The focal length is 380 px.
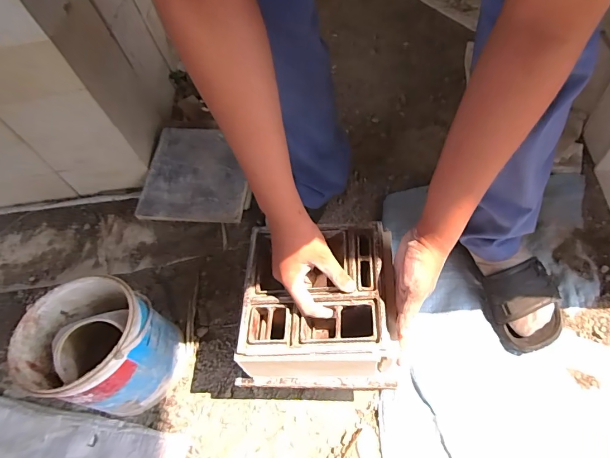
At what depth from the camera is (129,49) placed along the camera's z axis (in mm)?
966

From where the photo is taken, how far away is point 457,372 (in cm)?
62.2

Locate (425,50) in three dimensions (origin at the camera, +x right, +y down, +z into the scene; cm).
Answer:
(37.7, -55.4, 113.7)

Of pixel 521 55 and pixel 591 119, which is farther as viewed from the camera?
pixel 591 119

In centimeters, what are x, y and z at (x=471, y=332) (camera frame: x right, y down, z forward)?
(30.1, 18.6, 64.9)

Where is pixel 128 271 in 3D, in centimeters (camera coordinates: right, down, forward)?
(-38.8, 9.5, 88.7)

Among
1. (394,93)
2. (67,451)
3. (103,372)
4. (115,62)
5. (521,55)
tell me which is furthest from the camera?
(394,93)

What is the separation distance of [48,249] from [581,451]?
1.15 m

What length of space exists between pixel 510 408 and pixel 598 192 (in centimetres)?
49.3

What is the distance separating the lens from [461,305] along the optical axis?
26.50 inches

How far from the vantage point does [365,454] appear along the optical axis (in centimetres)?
58.9

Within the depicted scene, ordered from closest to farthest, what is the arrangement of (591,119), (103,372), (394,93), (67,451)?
(103,372) → (67,451) → (591,119) → (394,93)

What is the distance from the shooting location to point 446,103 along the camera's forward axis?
0.97 metres

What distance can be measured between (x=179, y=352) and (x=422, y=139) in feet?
2.35

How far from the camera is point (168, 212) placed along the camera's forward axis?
870 millimetres

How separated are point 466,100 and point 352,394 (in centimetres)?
50.4

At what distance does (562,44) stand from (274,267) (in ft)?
1.25

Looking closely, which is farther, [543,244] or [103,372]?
[543,244]

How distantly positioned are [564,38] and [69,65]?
79.4 centimetres

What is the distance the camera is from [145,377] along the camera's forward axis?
24.94 inches

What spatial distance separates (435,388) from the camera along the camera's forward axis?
616 mm

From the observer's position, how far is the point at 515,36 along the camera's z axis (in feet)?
1.01

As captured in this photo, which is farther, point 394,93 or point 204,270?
point 394,93
